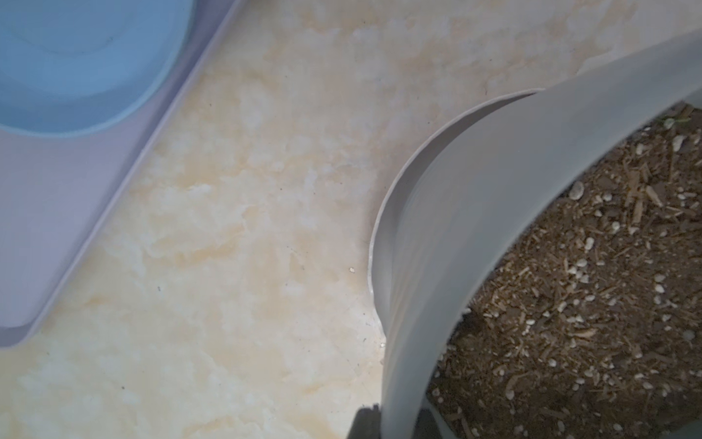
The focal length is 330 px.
range to the spot at column 330, row 1: 19.7 cm
point-to-point distance the spot at column 121, row 164–the spot at column 8, row 104: 6.3 cm
nearest pick (the spot at column 498, row 331, the spot at column 8, row 104): The spot at column 498, row 331
Distance (the spot at column 483, row 293, the spot at column 51, row 196): 28.7 cm
depth order the spot at column 483, row 293 vs the spot at column 121, row 164 - farther: The spot at column 121, row 164
lens-to-spot at column 51, row 196 distance: 24.7 cm
